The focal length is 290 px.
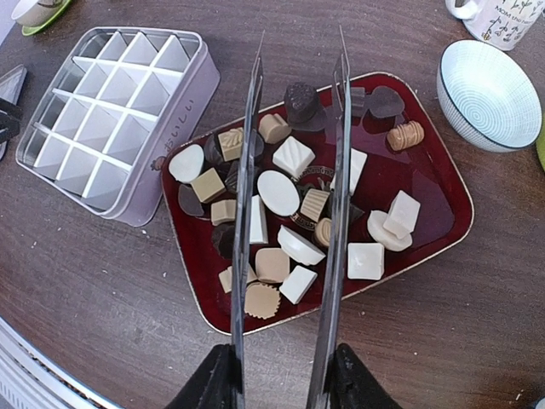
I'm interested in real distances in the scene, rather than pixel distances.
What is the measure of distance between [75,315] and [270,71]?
0.328 metres

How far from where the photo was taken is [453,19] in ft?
0.890

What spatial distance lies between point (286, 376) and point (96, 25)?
1.728ft

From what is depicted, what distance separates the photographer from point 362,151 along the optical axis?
242 mm

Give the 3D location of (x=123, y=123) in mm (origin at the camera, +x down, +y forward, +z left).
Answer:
(-69, 222, 133)

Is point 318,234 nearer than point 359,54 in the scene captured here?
Yes

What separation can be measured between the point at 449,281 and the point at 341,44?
0.257 metres

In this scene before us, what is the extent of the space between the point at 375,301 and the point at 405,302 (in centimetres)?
2.6

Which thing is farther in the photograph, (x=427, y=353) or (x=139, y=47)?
(x=139, y=47)

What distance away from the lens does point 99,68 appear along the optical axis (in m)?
0.249

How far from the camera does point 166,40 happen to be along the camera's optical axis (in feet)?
0.814

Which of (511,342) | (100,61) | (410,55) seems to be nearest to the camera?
(511,342)

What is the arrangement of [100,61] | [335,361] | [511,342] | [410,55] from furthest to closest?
[410,55], [100,61], [511,342], [335,361]

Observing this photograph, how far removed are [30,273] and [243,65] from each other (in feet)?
1.150

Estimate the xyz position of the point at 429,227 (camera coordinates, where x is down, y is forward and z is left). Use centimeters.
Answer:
(2.1, 22.1, -12.9)

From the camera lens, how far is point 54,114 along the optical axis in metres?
0.260

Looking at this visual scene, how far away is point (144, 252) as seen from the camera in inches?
9.64

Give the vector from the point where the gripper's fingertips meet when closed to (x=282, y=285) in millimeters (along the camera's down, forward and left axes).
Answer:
(9, 126, -3)

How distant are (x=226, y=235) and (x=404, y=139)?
0.545 ft

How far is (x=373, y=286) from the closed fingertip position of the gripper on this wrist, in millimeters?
129

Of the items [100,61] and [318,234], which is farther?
[100,61]

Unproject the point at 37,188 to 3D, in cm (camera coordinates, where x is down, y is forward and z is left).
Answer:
(-1.8, 27.7, 30.2)

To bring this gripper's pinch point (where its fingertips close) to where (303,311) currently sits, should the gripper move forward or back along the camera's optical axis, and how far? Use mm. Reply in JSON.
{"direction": "forward", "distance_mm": 110}

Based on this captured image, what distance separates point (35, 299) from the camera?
0.808 feet

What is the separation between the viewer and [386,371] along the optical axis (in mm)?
202

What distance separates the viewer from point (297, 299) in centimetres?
19.6

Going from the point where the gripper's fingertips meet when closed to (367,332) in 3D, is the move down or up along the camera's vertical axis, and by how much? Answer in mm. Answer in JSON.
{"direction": "down", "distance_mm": 51}
